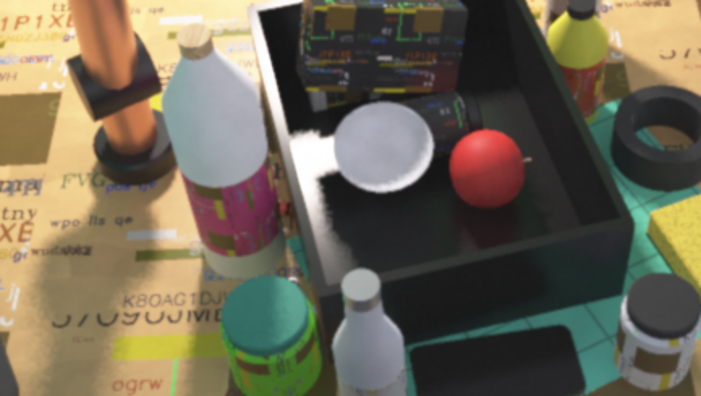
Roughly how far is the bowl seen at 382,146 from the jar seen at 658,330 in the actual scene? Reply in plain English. Around 0.35m.
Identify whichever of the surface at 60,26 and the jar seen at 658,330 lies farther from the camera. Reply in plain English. The surface at 60,26 is the more distant one.
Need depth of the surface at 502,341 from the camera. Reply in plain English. I'd say 1.13m.
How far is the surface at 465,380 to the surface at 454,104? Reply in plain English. About 0.31m, straight-line.
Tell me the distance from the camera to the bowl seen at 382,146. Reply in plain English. About 1.22m from the camera.
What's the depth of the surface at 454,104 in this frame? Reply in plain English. Roughly 1.25m from the viewpoint.
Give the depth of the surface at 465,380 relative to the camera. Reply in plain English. The camera is 1.11m from the surface at 465,380.
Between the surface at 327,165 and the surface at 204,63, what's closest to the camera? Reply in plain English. The surface at 204,63 is nearer the lens.
